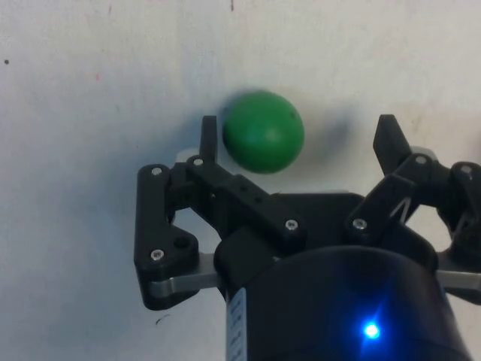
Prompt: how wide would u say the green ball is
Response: approximately 1.7 inches

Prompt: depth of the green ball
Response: approximately 8.9 inches

